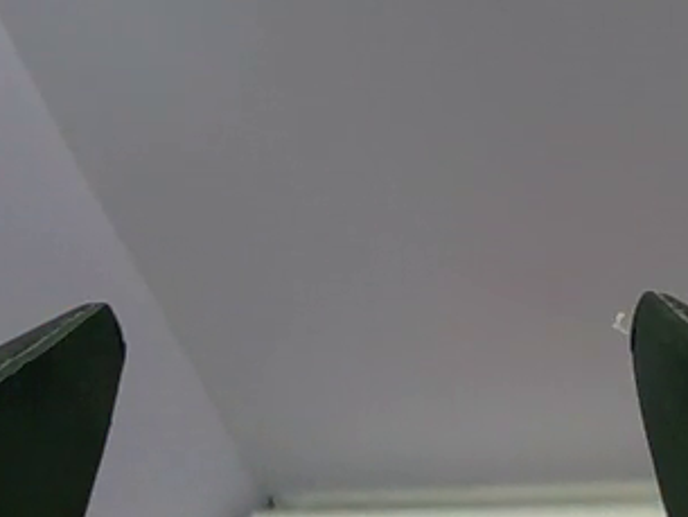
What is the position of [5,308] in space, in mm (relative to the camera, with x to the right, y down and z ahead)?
(-361, 52, 985)

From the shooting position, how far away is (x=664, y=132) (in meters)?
0.705

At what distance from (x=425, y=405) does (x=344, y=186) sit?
278 millimetres

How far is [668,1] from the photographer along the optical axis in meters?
0.647

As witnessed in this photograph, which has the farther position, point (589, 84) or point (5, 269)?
point (5, 269)

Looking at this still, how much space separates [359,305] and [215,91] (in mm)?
274

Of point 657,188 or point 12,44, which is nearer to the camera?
point 657,188

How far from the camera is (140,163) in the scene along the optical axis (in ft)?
3.352

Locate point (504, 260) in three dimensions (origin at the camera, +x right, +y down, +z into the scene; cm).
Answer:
(15.4, 0.2, 85.1)

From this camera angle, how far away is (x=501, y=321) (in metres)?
0.894

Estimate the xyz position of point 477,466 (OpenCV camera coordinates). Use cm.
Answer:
(15.1, 23.2, 100.9)

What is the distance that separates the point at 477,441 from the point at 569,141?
39.5 cm

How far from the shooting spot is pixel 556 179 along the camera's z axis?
30.60 inches

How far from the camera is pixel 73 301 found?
1051mm

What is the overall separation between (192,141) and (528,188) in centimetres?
37.4

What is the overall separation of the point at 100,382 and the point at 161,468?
3.352ft

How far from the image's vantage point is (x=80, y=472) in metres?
0.137

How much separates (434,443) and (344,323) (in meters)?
0.178

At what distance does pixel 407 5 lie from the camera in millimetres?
754

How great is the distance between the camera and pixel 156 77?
37.01 inches
